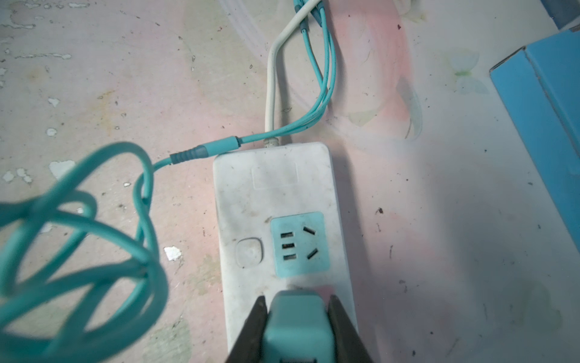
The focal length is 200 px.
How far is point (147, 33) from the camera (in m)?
0.172
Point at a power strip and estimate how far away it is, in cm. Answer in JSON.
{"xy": [272, 194], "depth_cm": 12.5}
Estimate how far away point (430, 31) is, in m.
0.188
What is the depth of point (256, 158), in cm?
12.9
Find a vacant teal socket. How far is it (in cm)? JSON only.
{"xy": [300, 243], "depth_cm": 12.1}
